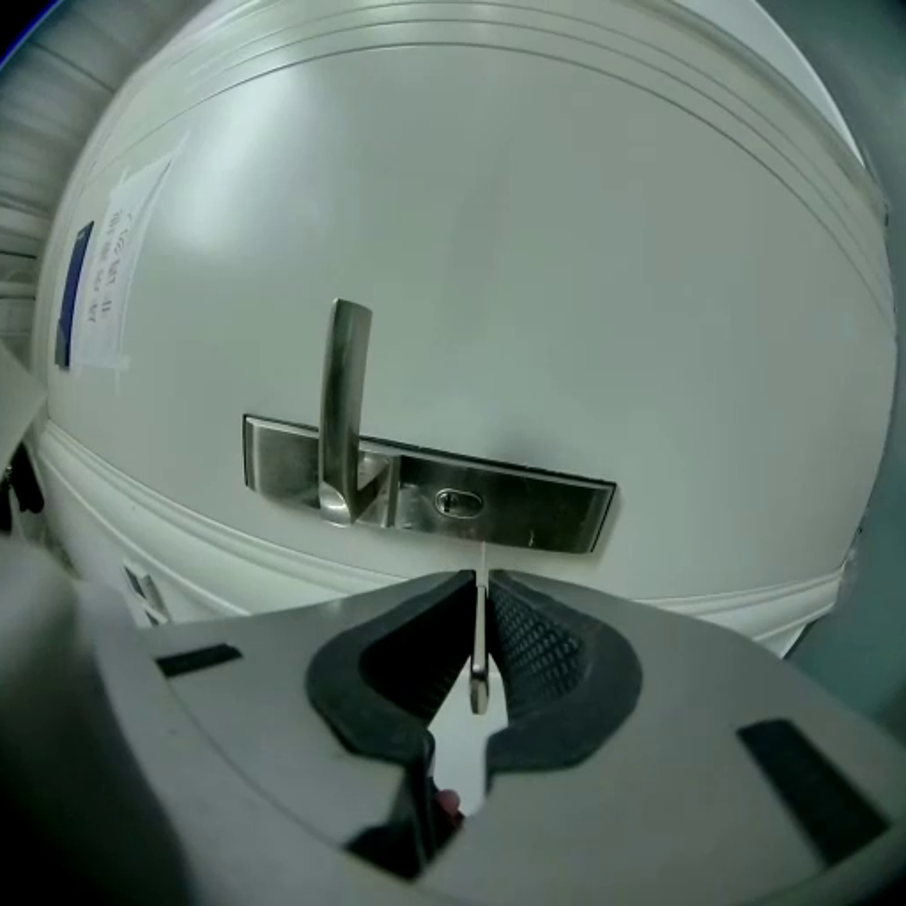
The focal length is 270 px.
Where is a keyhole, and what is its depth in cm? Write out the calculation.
Location: (455, 505)
Edges: (433, 500), (482, 508)
Apparent span = sqrt((482 - 433)^2 + (508 - 500)^2) = 50 px
True span ≈ 3.8 cm
Distance from the camera = focal length * true span / apparent span = 270 * 3.8 / 50 = 20.5 cm
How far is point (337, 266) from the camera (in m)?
0.17
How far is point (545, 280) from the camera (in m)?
0.18
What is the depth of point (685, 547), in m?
0.23
